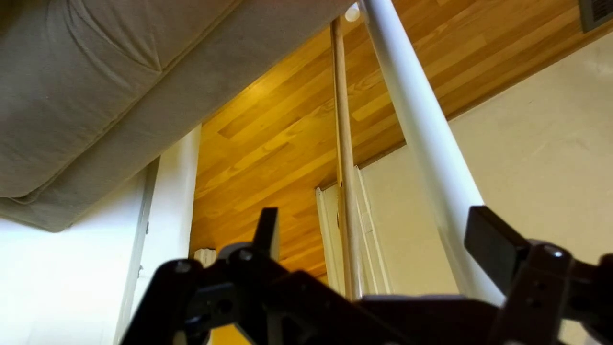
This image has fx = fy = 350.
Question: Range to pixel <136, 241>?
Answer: 22.4 inches.

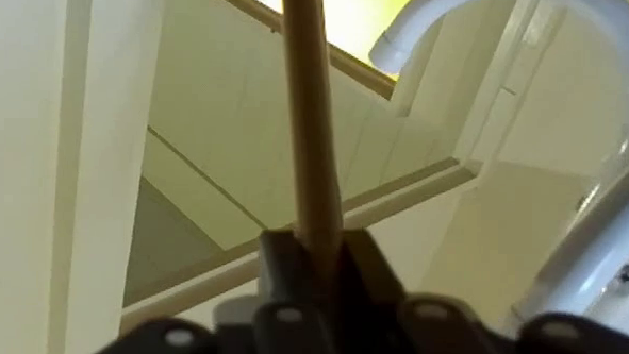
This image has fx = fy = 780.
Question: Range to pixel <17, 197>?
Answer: 28.6 inches.

